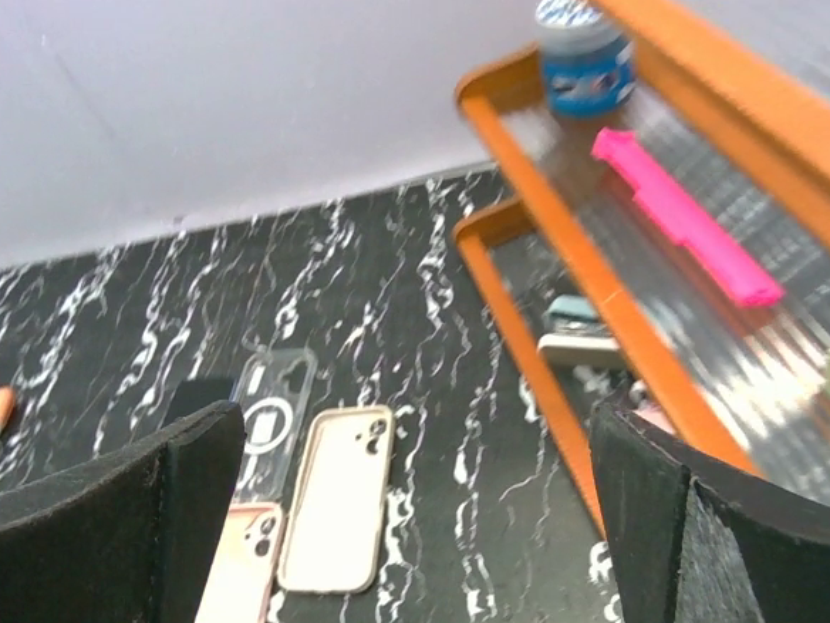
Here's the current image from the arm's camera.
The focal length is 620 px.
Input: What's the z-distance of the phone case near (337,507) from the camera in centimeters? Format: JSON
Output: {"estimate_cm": 48.9}
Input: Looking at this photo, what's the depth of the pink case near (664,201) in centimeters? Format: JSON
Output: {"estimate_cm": 35.7}
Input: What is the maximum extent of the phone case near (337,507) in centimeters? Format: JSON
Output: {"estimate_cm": 15.3}
